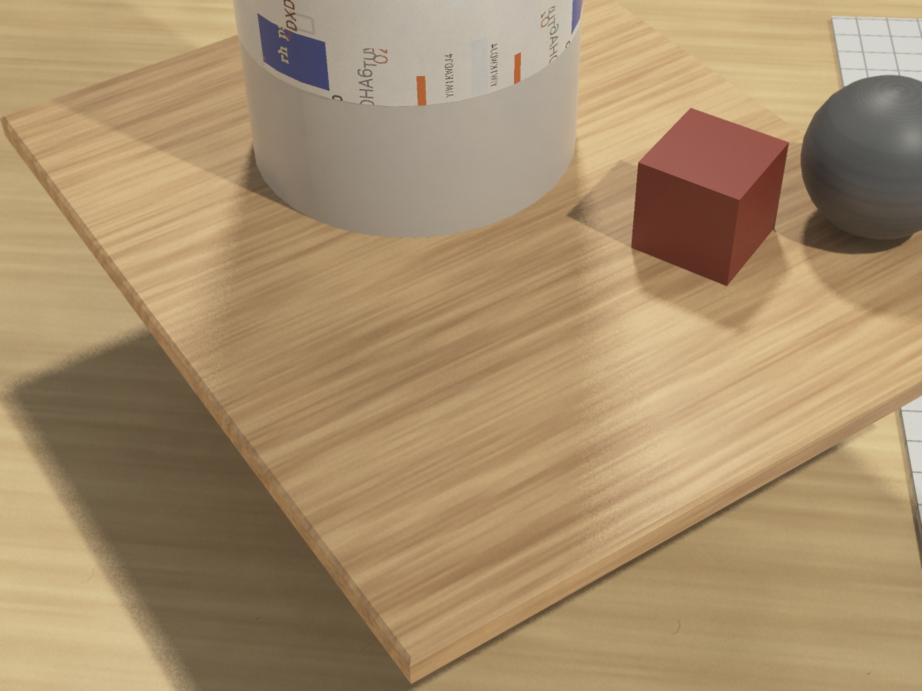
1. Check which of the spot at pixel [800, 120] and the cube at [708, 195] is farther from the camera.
the spot at pixel [800, 120]
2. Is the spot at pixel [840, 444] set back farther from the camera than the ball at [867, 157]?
yes
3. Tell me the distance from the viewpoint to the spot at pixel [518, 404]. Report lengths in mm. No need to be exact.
331mm
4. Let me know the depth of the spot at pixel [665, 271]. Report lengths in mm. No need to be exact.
363mm
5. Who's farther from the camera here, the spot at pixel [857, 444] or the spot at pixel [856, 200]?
the spot at pixel [857, 444]
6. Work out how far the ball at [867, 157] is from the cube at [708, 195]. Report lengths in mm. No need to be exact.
38mm
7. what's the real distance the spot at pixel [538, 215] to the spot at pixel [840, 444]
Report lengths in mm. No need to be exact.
112mm
